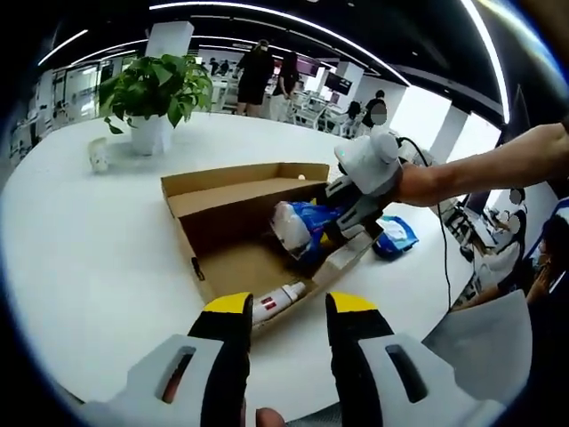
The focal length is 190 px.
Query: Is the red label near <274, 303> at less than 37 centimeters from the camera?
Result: Yes
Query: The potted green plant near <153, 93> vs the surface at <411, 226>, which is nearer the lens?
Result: The potted green plant near <153, 93> sits closer.
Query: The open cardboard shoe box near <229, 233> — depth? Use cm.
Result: Its depth is about 28.0 centimeters.
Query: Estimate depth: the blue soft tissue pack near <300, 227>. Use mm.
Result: Somewhere near 263 millimeters.
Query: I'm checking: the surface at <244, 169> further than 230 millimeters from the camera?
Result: Yes
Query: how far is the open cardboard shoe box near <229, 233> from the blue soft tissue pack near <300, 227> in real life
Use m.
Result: It's about 0.111 meters.
